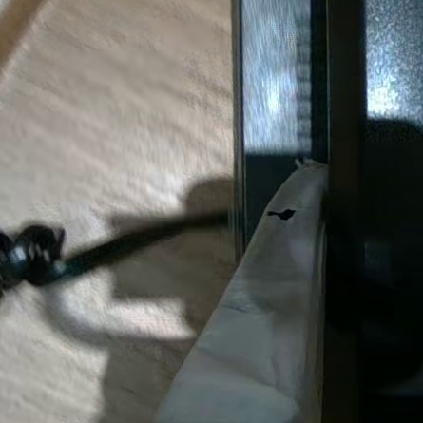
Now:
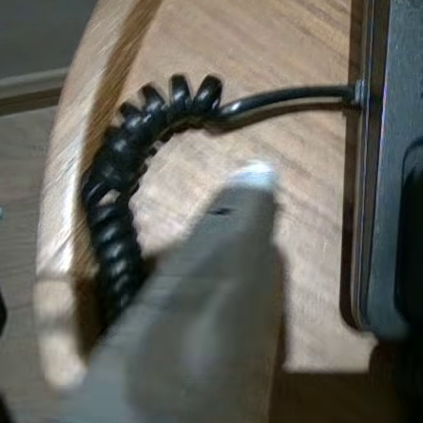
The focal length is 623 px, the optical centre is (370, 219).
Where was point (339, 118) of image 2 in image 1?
[230, 236]
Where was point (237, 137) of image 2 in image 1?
[93, 284]
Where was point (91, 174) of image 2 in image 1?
out of view
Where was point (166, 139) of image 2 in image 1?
out of view
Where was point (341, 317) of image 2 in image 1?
out of view
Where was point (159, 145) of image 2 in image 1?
out of view
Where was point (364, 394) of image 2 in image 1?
out of view
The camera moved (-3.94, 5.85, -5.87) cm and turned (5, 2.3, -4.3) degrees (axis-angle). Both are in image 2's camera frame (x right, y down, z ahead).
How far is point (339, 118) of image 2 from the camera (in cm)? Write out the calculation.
Same point in image 1: (230, 236)
Lens distortion: small
Corrected for the turn = (230, 236) rotated by (-5, -2.3, 4.3) degrees = (200, 279)
Parallax in y = 279 - 118 = 161 px
Pixels from centre = 279 - 219 = 60 px
Depth = (focal length * move down - pixels from centre * move ahead) / parallax = (623 * 5.85 - 60 * (-5.87)) / 161 = (3644.55 - (-352.2)) / 161 = 3996.75 / 161 = 24.8 cm
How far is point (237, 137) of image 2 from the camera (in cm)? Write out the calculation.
Same point in image 1: (93, 284)
Lens distortion: small
Corrected for the turn = (93, 284) rotated by (-5, -2.3, 4.3) degrees = (53, 319)
Parallax in x = 53 - 237 = -184 px
Pixels from centre = 53 - 370 = -317 px
Depth = (focal length * move right - pixels from centre * move ahead) / parallax = (623 * (-3.94) - (-317) * (-5.87)) / (-184) = (-2454.62 - 1860.79) / (-184) = -4315.41 / (-184) = 23.5 cm
